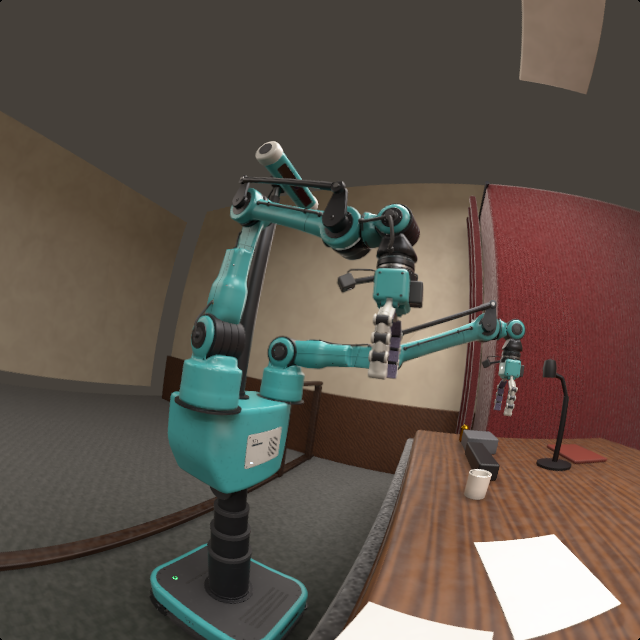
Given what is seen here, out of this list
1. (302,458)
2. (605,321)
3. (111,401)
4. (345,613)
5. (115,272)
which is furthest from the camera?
(115,272)

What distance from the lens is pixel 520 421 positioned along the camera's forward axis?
1.84m

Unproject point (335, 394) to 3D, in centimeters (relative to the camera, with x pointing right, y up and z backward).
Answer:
(19.4, -93.4, -331.7)

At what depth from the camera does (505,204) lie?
87.86 inches

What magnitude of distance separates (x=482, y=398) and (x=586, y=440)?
120.3 cm

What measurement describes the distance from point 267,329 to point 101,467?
9.633ft

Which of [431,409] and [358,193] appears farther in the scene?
[358,193]

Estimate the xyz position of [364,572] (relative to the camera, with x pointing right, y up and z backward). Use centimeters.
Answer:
(10.9, -61.9, -45.6)

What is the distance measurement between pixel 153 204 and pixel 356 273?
4.78 meters

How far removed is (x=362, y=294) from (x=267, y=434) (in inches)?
118.22

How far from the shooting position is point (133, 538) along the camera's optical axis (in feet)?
2.92

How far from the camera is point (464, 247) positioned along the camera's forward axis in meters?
3.14

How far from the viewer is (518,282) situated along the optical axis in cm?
207.7

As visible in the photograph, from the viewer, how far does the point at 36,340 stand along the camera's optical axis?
2.81 meters

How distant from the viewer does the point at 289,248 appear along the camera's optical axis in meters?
4.18

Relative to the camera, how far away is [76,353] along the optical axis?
11.759 feet

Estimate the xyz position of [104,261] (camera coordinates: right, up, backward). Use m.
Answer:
(-4.184, 1.136, -4.030)

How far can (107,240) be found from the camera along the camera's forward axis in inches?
158.17

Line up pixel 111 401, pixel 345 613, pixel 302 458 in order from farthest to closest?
pixel 111 401 > pixel 302 458 > pixel 345 613

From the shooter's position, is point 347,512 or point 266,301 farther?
point 266,301

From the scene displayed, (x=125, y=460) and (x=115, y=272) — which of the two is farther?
(x=115, y=272)

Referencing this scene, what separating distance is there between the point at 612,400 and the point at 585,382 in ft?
1.45

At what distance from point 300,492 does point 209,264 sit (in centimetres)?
426.8
